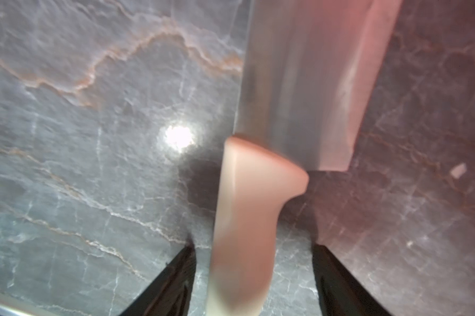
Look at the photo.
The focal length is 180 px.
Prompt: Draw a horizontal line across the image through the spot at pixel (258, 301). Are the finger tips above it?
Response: Yes

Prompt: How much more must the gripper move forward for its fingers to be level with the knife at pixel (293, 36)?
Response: 0.011 m

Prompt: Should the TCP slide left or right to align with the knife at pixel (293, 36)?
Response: Right

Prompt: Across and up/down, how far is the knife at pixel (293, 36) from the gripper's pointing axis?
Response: Right: 0.014 m; up: 0.095 m

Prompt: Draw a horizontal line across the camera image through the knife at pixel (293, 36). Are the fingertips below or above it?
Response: Below

